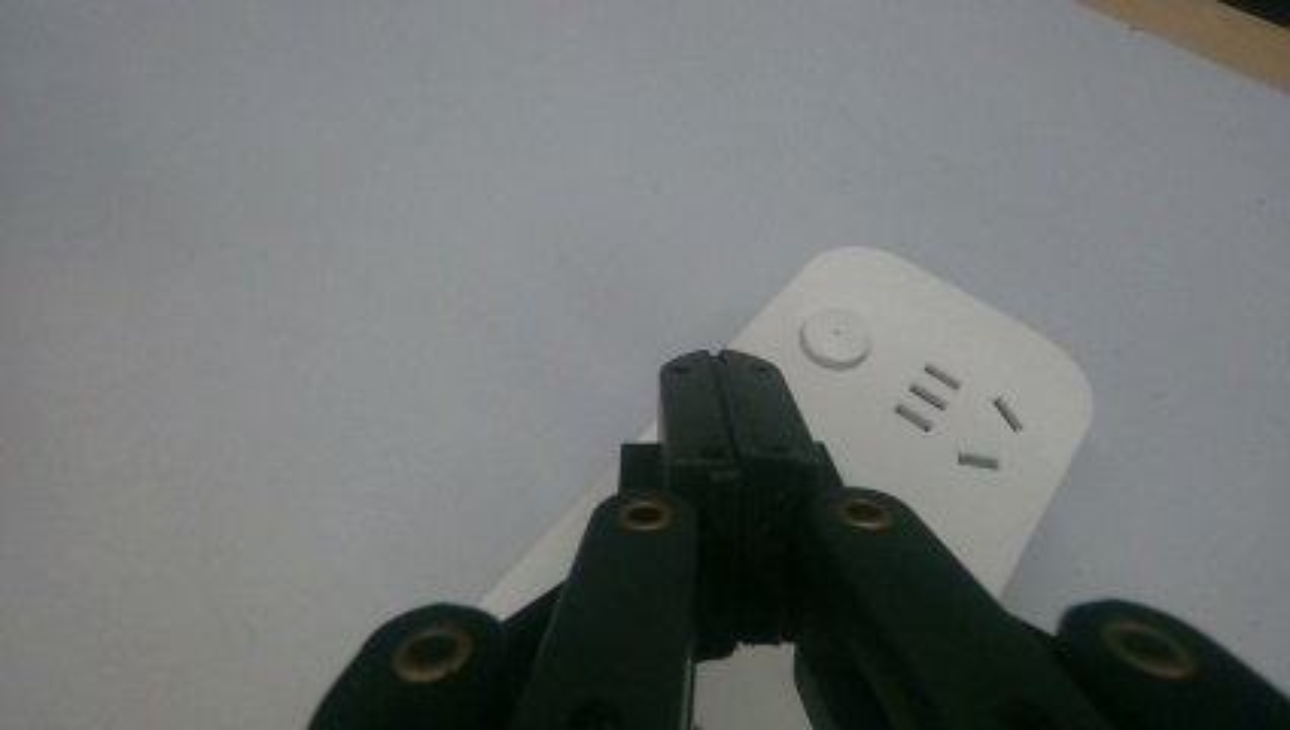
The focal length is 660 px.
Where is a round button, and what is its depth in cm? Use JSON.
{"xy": [835, 333], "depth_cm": 13.6}
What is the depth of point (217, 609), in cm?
13.6
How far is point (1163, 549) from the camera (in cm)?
14.7
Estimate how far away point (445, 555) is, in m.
0.143
